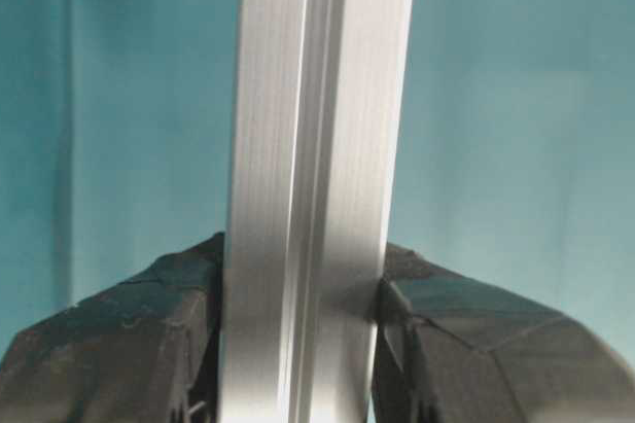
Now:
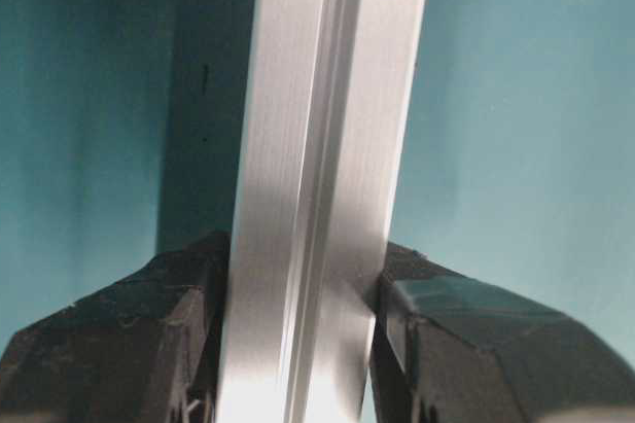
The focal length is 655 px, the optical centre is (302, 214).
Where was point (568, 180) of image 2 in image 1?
[430, 142]
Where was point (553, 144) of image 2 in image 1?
[422, 128]
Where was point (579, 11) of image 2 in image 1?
[426, 76]
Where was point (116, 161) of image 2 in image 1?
hidden
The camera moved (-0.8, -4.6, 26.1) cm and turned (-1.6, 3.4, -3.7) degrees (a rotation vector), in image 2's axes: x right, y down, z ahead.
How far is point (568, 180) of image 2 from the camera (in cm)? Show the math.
Same point in image 1: (430, 142)
Lens distortion: small
Without the rotation = (430, 142) rotated by (1.6, -3.4, 3.7) degrees = (395, 131)
Disparity in x = 395 - 568 = -173 px
Pixels from centre = 395 - 302 = 93 px
Depth = (focal length * move right - pixels from centre * move ahead) / disparity = (655 * (-0.8) - 93 * 26.1) / (-173) = (-524 - 2427.3) / (-173) = -2951.3 / (-173) = 17.1 cm
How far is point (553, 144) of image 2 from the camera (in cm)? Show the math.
Same point in image 1: (422, 128)
Lens distortion: small
Without the rotation = (422, 128) rotated by (1.6, -3.4, 3.7) degrees = (388, 117)
Disparity in x = 388 - 553 = -165 px
Pixels from centre = 388 - 302 = 86 px
Depth = (focal length * move right - pixels from centre * move ahead) / disparity = (655 * (-0.8) - 86 * 26.1) / (-165) = (-524 - 2244.6) / (-165) = -2768.6 / (-165) = 16.8 cm
